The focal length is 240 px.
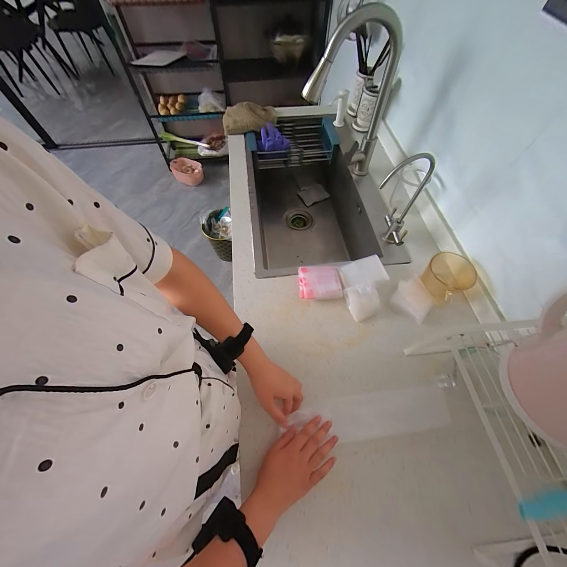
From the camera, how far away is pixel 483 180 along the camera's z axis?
0.55 meters

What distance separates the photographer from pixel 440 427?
0.47m

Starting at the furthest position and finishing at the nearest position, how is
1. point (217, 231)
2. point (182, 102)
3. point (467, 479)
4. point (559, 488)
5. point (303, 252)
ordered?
1. point (182, 102)
2. point (217, 231)
3. point (303, 252)
4. point (467, 479)
5. point (559, 488)

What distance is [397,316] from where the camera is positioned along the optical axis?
1.888 feet

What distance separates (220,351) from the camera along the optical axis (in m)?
0.44

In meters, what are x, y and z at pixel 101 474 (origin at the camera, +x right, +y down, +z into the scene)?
(-0.116, 0.121, 0.154)

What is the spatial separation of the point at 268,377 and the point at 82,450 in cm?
30.6

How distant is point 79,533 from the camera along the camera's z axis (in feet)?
0.45

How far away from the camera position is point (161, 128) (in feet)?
6.26

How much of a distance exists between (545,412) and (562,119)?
18.21 inches

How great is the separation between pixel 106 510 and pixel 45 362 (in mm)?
102

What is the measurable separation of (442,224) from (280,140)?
0.64m

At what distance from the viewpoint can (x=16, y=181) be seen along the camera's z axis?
0.528ft

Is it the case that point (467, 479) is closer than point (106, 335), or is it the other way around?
point (106, 335)

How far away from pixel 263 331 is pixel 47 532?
444 millimetres

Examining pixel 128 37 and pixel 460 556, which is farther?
pixel 128 37

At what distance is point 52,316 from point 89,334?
0.076ft

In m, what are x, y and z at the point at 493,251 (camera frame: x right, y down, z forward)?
(0.484, -0.073, 0.558)

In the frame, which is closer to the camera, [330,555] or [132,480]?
[132,480]

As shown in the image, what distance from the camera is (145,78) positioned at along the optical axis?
1638 mm

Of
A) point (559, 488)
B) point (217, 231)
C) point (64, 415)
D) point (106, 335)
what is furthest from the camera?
point (217, 231)

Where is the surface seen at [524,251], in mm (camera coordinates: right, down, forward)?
(504, -68, 508)

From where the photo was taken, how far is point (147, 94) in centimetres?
171.2
